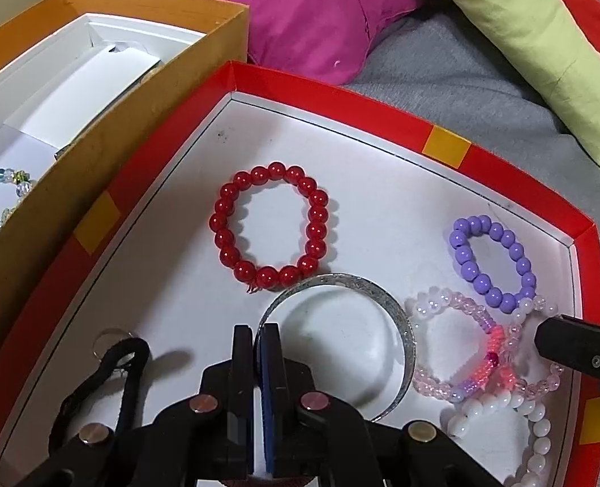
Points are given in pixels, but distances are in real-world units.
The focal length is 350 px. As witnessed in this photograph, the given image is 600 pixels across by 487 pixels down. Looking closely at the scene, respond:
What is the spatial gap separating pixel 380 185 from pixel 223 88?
0.359 feet

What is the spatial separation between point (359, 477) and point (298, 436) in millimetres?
21

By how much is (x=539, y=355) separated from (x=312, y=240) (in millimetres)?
140

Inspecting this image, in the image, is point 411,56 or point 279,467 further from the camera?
point 411,56

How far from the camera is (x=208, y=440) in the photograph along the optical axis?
6.9 cm

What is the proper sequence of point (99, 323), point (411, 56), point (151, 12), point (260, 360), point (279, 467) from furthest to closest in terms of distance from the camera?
point (411, 56), point (151, 12), point (99, 323), point (260, 360), point (279, 467)

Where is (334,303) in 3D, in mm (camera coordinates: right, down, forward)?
(15, 26, 147)

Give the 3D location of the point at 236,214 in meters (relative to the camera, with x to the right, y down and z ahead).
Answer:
(-0.030, -0.014, 0.164)

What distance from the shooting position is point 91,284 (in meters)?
0.136

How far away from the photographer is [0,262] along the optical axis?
0.089 metres

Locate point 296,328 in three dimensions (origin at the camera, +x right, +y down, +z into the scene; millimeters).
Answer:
(-1, 35, 140)

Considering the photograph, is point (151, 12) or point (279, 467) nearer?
point (279, 467)

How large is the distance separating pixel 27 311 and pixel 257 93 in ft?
0.576

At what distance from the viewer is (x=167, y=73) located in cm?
14.3

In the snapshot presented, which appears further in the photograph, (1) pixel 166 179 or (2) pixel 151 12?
(2) pixel 151 12

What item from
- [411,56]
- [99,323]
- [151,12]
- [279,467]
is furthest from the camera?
[411,56]

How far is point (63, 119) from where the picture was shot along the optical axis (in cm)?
17.6

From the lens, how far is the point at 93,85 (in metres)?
0.193

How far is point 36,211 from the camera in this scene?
3.91 inches

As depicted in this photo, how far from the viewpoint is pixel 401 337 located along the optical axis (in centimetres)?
14.2

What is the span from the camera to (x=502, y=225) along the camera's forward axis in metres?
0.190

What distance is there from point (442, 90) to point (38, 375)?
13.20 inches

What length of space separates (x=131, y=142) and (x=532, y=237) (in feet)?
0.779
